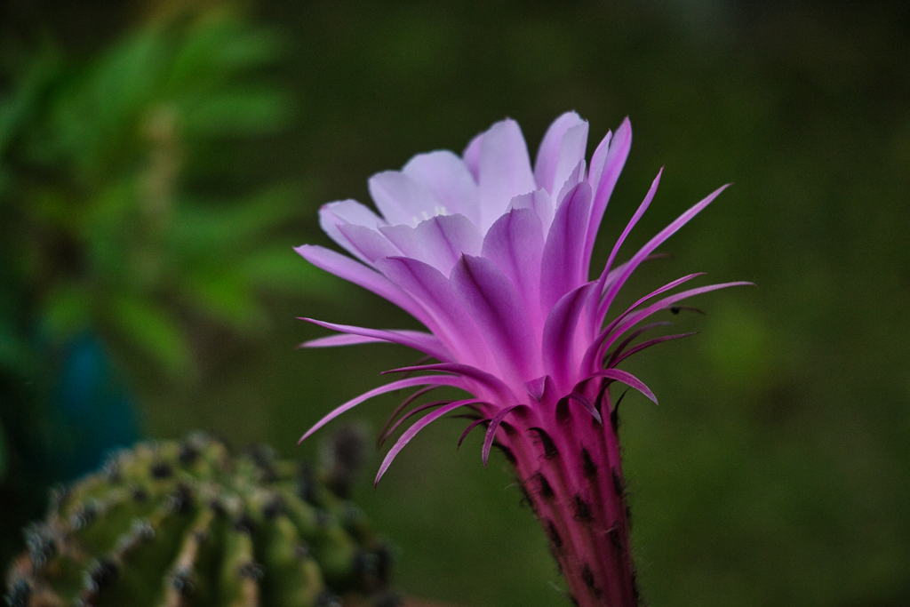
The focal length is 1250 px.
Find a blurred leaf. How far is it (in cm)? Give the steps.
Position in the image: (234, 113)
Opposite edges: (182, 116), (288, 109)
Apparent size = √((288 − 182)² + (116 − 109)²) = 106 px
Physical size ≈ 4.9 cm
Depth = focal length × physical size ÷ apparent size = 1250 × 4.9 ÷ 106 = 57.8 cm
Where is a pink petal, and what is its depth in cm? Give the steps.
Position in the image: (394, 337)
Opposite edges: (301, 318), (452, 356)
Apparent size = √((452 − 301)² + (356 − 318)²) = 156 px
Physical size ≈ 3.2 cm
Depth = focal length × physical size ÷ apparent size = 1250 × 3.2 ÷ 156 = 25.6 cm
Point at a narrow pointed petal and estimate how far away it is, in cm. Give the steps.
Position in the image: (381, 391)
Opposite edges: (299, 441), (454, 377)
Apparent size = √((454 − 299)² + (441 − 377)²) = 168 px
Physical size ≈ 3.4 cm
Depth = focal length × physical size ÷ apparent size = 1250 × 3.4 ÷ 168 = 25.3 cm
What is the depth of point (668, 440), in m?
0.623
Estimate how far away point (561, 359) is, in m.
0.246
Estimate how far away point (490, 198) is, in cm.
26.8
